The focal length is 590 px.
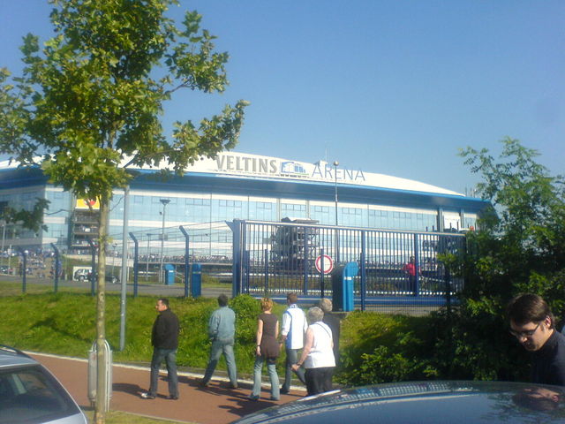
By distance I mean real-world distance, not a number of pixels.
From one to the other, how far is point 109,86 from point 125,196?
5.30m

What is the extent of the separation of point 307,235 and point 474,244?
17.7ft

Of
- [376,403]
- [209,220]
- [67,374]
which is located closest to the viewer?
[376,403]

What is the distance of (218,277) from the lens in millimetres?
14984

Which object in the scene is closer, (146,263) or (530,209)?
(530,209)

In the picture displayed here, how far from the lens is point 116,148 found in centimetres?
779

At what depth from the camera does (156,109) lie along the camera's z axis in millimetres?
7359

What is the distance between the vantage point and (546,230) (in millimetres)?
8062

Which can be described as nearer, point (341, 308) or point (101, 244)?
point (101, 244)

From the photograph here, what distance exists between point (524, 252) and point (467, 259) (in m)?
0.81

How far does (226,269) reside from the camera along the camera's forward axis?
14.5 metres

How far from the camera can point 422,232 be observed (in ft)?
44.1

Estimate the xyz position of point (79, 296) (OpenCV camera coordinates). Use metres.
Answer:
(-6.19, 2.57, 18.09)

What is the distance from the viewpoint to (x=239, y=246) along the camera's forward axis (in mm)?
14000

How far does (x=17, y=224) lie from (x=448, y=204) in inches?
2326

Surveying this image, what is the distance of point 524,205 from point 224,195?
47683 mm

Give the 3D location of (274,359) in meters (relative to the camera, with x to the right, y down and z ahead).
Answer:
(-0.12, 2.26, 9.11)

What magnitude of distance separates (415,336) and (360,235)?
4353 millimetres

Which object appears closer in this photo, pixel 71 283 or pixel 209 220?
pixel 71 283

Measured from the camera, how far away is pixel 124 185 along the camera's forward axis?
23.6 ft

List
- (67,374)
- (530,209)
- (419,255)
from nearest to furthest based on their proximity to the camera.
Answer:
1. (530,209)
2. (67,374)
3. (419,255)

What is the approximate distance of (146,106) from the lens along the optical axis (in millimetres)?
7266

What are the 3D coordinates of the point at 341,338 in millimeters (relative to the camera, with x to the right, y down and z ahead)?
(1118, 2413, 11289)
